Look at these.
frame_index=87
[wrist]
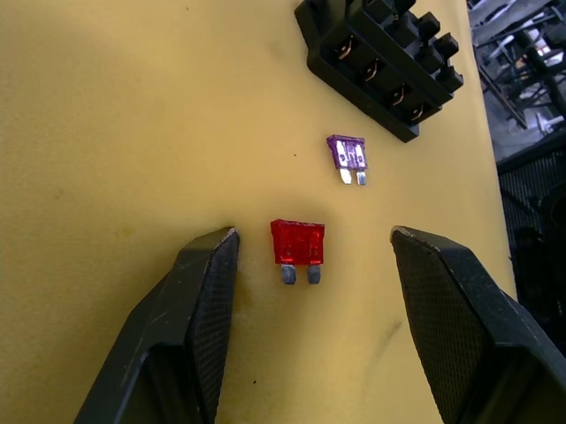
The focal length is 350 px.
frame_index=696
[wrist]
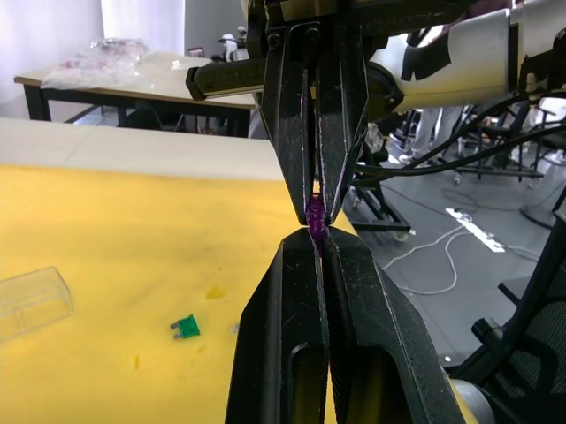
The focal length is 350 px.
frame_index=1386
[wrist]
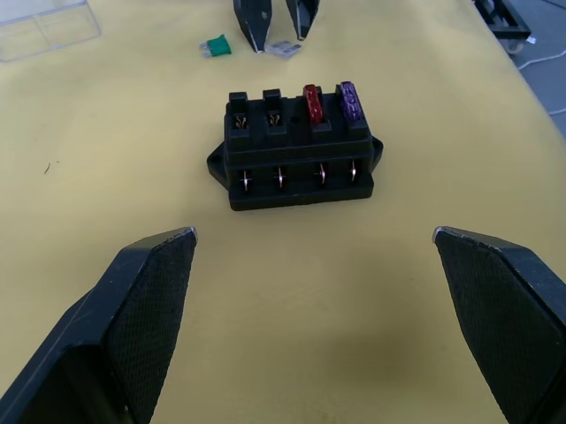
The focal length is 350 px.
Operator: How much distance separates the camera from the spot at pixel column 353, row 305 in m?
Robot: 0.122 m.
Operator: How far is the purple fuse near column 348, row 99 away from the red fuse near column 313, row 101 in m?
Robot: 0.014 m.
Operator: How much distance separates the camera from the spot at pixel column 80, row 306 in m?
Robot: 0.061 m.
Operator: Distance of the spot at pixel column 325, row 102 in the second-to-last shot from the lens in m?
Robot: 0.101 m.
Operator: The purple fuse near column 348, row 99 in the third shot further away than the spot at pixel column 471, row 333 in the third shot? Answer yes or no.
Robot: Yes.
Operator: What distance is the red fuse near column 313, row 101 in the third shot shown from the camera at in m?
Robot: 0.141 m.
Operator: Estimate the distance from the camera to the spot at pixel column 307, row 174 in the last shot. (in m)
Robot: 0.146 m.
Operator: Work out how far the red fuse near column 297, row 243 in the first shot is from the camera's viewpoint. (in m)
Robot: 0.106 m.
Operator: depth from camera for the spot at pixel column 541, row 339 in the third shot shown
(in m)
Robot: 0.061 m.
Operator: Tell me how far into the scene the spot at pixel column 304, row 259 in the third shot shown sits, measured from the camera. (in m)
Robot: 0.138 m.
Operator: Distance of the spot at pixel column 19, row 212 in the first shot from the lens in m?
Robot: 0.070 m.
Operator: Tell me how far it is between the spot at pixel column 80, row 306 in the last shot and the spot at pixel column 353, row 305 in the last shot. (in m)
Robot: 0.088 m.
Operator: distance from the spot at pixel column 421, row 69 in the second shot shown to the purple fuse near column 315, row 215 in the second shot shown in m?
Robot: 0.207 m.
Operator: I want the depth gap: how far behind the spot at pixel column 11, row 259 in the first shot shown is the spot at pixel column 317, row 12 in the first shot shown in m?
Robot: 0.076 m.
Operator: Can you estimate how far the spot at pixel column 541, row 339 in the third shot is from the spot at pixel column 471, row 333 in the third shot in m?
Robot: 0.023 m.
